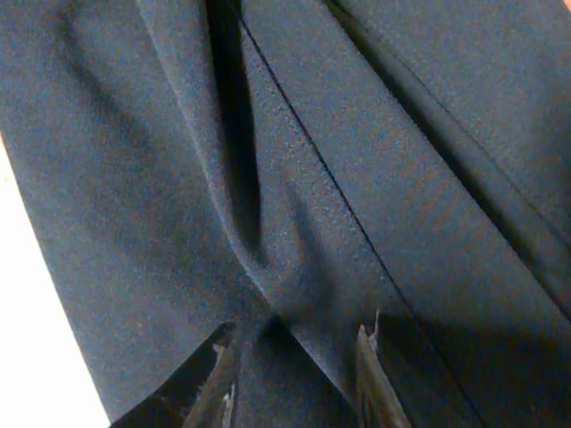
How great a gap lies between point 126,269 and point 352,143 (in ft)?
0.239

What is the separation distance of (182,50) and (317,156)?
0.158 ft

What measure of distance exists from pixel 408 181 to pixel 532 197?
3.8cm

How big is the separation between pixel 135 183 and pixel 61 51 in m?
0.045

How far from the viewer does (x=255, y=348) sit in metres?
0.107

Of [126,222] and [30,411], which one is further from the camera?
[30,411]

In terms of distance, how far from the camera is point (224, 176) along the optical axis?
0.355 ft

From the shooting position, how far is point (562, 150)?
4.27 inches

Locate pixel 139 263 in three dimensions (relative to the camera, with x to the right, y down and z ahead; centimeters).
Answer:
(-4.1, 1.4, 11.0)

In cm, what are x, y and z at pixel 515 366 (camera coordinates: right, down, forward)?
(5.9, 4.0, 9.7)

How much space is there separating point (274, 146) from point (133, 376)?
0.078 meters

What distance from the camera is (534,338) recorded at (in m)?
0.098

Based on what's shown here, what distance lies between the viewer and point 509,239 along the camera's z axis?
0.106 metres

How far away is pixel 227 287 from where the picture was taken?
0.109 meters

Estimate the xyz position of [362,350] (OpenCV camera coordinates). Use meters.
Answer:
(0.018, 0.033, 0.092)

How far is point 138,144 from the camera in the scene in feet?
0.375

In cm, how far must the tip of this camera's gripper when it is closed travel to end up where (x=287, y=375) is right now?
1.5

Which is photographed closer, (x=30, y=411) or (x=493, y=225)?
(x=493, y=225)

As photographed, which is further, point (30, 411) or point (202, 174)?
point (30, 411)

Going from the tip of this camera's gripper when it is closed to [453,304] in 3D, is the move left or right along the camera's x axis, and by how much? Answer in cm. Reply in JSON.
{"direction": "right", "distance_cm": 4.1}

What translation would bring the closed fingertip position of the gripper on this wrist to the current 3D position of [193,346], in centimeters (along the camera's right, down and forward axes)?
(-2.9, 0.3, 1.5)

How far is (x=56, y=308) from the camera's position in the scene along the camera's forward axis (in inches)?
5.39

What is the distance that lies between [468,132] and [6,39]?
14.0cm

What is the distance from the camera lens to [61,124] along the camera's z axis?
0.114 m

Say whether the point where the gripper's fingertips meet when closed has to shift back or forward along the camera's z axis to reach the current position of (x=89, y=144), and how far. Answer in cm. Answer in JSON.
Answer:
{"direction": "forward", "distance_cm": 1.9}
